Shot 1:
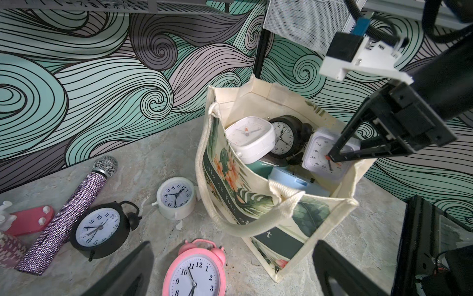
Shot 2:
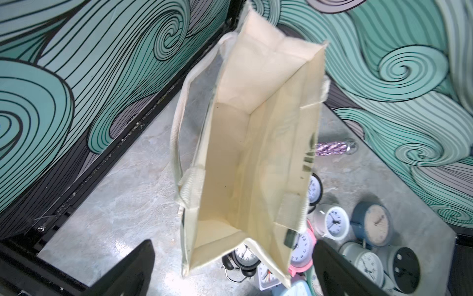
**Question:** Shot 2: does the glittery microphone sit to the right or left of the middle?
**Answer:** right

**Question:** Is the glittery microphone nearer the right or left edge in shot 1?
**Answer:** left

